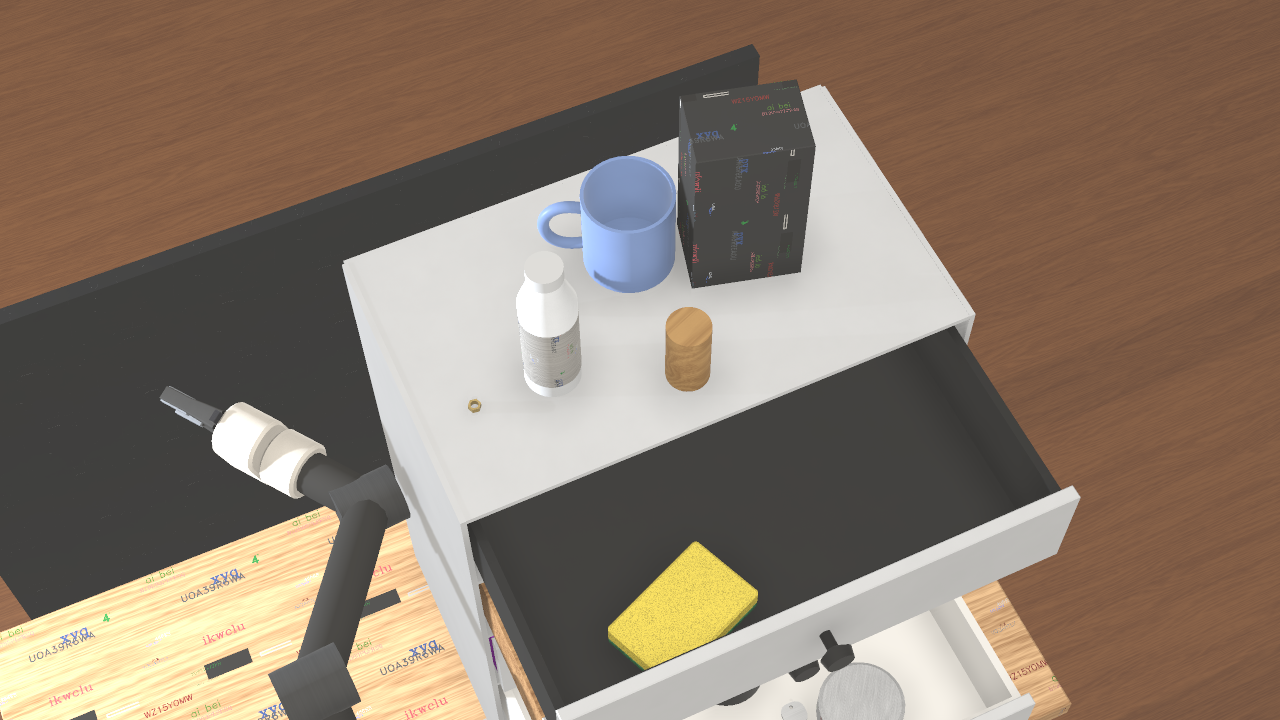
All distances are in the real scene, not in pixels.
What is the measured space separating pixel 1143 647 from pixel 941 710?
1.275 meters

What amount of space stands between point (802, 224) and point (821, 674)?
1.816 feet

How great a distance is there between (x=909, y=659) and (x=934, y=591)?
0.390 metres

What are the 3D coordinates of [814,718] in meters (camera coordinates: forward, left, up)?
(1.846, -0.173, -0.355)

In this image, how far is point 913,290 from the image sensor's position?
5.154 ft

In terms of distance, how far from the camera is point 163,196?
11.465 ft

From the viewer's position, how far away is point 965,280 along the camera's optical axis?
3385 millimetres

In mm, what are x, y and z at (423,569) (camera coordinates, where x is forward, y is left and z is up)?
(2033, 236, -229)

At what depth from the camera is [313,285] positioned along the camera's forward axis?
2187 mm

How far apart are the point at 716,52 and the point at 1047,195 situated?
705mm

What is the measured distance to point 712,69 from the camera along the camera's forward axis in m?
2.185

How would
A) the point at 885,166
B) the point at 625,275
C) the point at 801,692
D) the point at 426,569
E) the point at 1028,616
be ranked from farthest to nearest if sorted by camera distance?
the point at 885,166 → the point at 1028,616 → the point at 426,569 → the point at 801,692 → the point at 625,275

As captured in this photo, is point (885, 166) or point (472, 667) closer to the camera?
point (472, 667)

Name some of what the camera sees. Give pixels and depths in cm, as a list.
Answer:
- sponge (683,609): 151.3 cm
- bottle (549,327): 142.9 cm

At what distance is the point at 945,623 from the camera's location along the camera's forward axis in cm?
187.3

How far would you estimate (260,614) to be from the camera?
203.9 centimetres

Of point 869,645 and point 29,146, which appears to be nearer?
point 869,645

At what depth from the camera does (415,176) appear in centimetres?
210.6
